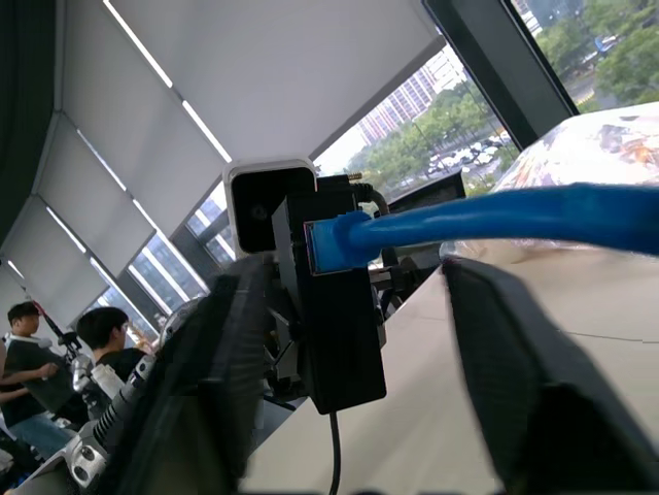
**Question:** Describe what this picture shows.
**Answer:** A gripper's dark fingers frame a black device with a blue cable plugged into it, beside a pale table in a room with large windows, blinds and people in the background.

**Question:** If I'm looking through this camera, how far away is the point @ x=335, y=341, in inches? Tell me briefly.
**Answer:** The point @ x=335, y=341 lies at roughly 5.1 in from the camera.

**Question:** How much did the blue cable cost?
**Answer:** Can't tell from the photo.

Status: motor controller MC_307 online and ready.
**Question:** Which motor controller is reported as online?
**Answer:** The motor controller reported as online is MC_307.

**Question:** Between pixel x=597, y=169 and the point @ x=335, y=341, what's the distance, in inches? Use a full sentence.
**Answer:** The direct distance between pixel x=597, y=169 and the point @ x=335, y=341 works out to 17.1 in.

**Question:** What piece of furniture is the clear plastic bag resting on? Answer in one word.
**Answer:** Table

